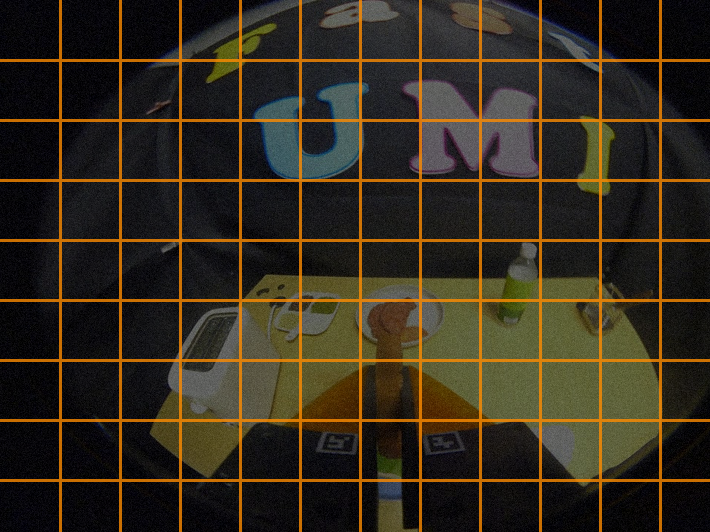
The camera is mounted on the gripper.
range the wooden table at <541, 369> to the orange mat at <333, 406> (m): 0.450
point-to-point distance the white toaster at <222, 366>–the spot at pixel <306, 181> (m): 0.561
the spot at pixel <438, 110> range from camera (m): 0.445
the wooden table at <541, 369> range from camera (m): 0.319
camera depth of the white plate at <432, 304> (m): 0.554
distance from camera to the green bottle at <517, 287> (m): 0.391
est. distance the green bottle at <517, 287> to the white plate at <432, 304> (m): 0.215
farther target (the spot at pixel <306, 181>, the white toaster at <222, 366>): spot at pixel <306, 181>
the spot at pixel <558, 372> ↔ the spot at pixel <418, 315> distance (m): 0.355
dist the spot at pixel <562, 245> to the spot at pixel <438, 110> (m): 0.581
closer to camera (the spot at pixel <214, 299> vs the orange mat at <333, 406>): orange mat at <333, 406>
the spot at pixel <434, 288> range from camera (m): 0.623
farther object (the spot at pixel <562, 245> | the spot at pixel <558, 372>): spot at pixel <562, 245>
